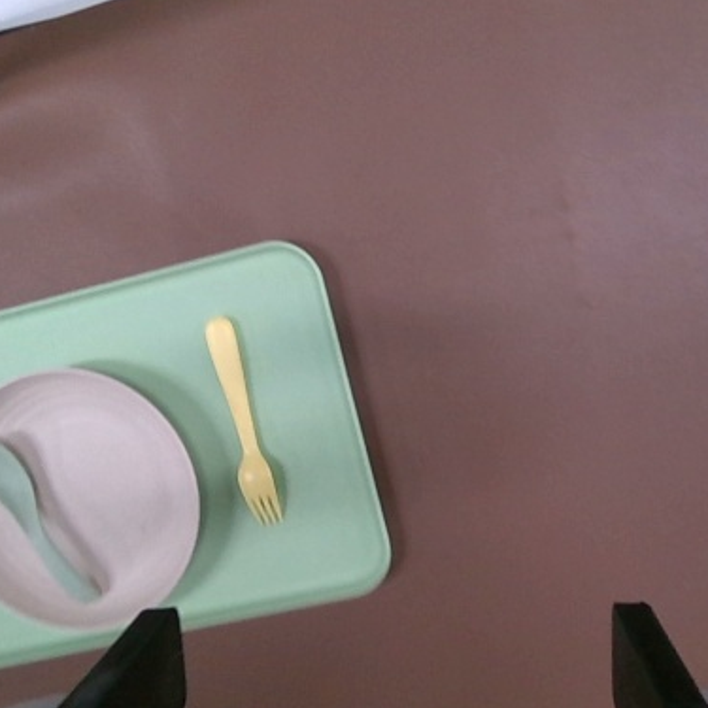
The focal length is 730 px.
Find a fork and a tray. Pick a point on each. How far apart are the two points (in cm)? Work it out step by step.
Fork: at (242, 421), depth ~ 53.9 cm
Tray: at (329, 459), depth ~ 54.0 cm
Offset across the image ~ 7.0 cm
Depth offset = 54.0 - 53.9 = 0.1 cm
Total distance = sqrt(offset across the image**2 + depth offset**2) = sqrt(7.0**2 + 0.1**2) = 7.0 cm
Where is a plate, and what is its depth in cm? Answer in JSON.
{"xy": [121, 459], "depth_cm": 54.9}
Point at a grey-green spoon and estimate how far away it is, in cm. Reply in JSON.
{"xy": [27, 506], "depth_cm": 55.2}
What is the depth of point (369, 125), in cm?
51.5
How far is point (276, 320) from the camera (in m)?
0.532
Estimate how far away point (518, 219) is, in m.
0.514
